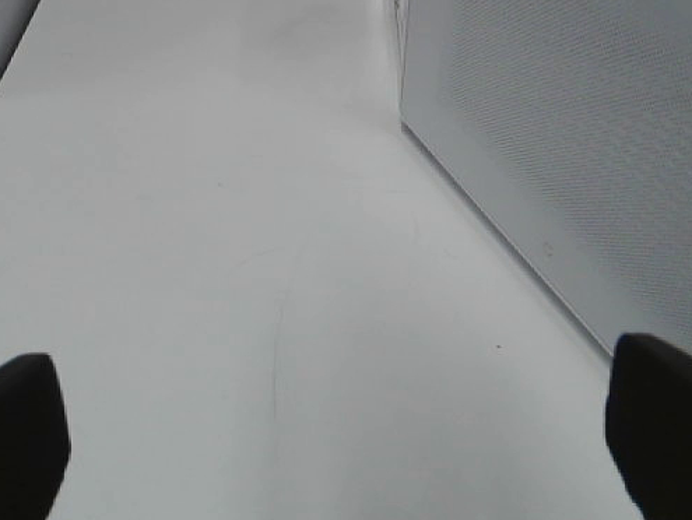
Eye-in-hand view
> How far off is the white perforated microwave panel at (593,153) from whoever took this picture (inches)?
roughly 14.3 in
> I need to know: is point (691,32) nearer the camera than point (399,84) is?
yes
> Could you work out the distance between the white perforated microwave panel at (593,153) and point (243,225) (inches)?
roughly 9.6 in
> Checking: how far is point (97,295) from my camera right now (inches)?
roughly 17.9 in
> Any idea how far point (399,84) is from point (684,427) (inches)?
roughly 20.5 in
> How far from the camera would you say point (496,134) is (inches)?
roughly 17.4 in
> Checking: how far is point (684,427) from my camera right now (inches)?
roughly 4.0 in
